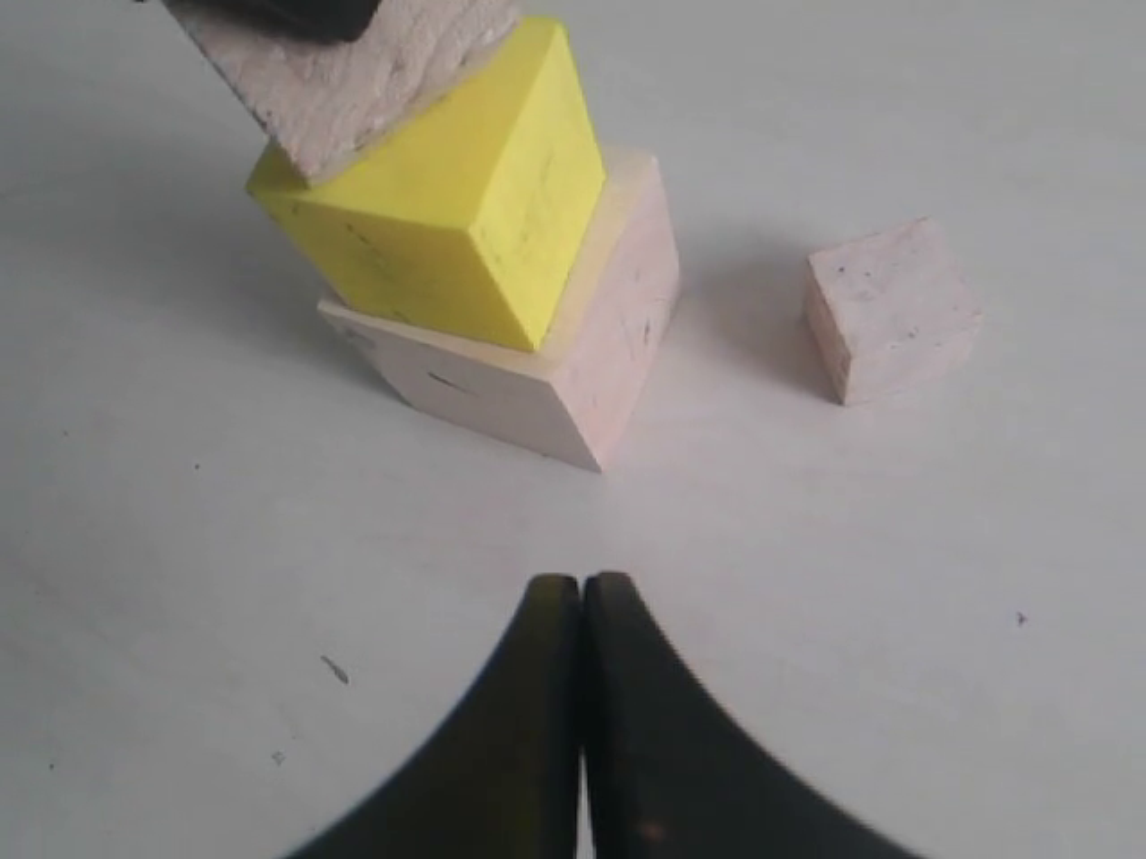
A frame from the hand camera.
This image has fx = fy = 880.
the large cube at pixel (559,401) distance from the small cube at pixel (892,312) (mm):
104
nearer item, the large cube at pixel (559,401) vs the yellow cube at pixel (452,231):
yellow cube
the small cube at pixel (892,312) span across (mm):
47
